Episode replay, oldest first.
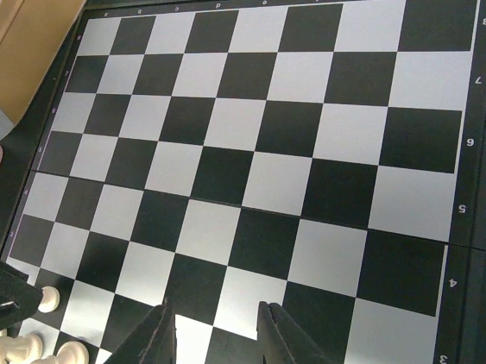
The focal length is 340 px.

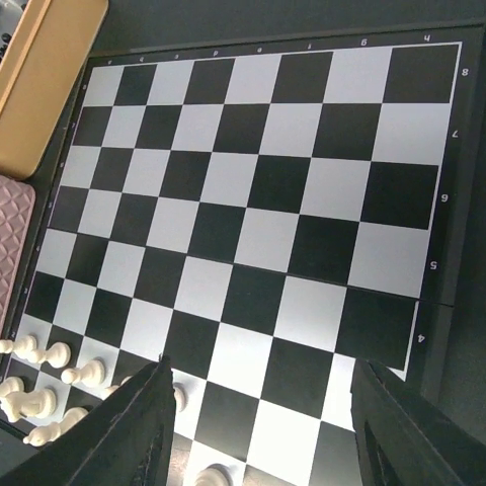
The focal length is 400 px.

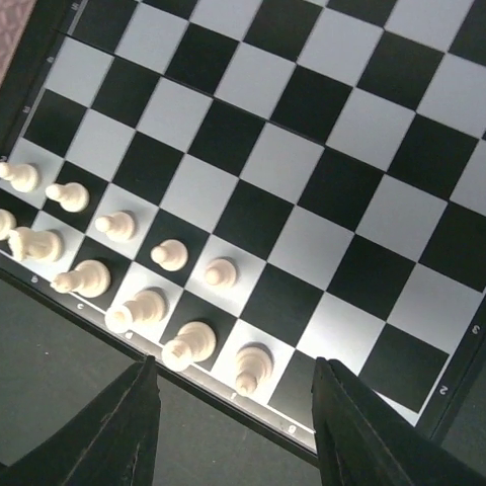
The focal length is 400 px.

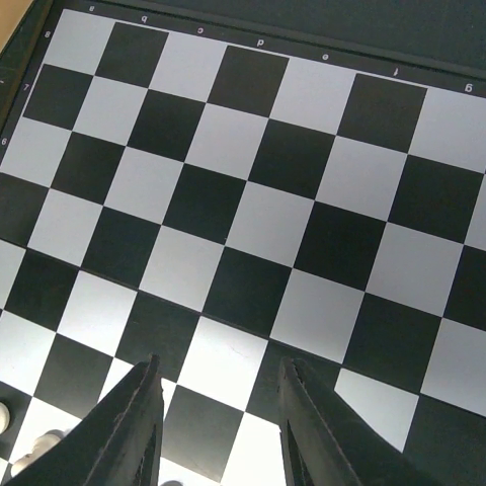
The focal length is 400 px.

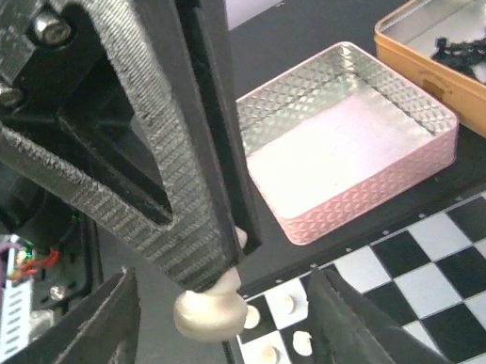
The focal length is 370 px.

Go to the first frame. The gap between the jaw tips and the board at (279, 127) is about 12.4cm.
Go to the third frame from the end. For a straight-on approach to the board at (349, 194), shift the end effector 5.6cm right and 1.0cm up.
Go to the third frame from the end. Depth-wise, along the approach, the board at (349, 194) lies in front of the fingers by 11.2cm.
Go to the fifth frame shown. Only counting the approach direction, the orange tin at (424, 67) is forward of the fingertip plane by 29.0cm.
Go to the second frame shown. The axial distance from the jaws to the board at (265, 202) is 13.4cm.
